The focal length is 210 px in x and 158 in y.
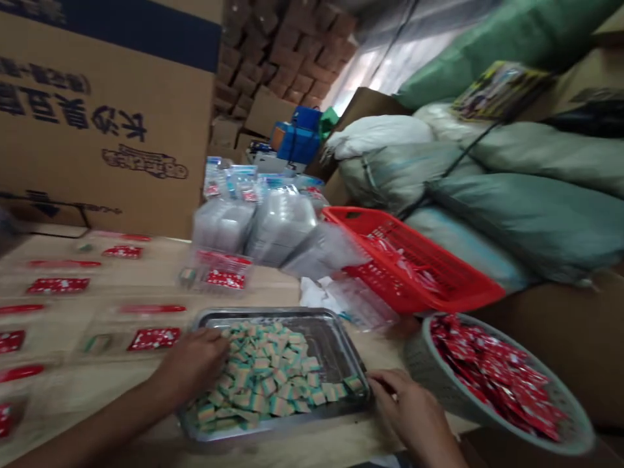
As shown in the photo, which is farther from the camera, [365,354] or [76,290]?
[365,354]

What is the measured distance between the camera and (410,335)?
52.5cm

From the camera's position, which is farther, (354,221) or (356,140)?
(356,140)

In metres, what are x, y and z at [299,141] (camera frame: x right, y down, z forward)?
(-0.102, -0.887, 1.519)

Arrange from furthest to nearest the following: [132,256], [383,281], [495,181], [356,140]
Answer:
[356,140] → [495,181] → [383,281] → [132,256]

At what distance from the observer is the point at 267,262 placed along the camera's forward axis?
0.527 metres

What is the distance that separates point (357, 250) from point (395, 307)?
0.196m

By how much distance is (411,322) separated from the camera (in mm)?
577

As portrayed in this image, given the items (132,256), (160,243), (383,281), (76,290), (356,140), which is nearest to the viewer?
(76,290)

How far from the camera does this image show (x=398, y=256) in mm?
742

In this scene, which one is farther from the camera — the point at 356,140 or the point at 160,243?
the point at 356,140

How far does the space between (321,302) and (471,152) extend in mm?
846

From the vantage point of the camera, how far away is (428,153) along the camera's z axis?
3.034 ft

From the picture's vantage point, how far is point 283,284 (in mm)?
521

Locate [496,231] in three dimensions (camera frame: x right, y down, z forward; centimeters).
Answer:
(49.0, -0.9, 69.7)

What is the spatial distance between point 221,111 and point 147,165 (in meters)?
3.084

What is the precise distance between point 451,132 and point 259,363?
121.2 cm

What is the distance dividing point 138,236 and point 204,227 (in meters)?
0.223

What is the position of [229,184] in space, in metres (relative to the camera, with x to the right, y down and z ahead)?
(-0.258, -0.207, 0.606)

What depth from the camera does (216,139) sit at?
2.470 meters

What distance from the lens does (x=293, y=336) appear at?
15.49 inches

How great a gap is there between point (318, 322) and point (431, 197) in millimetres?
688

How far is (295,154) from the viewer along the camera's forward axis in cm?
160.9
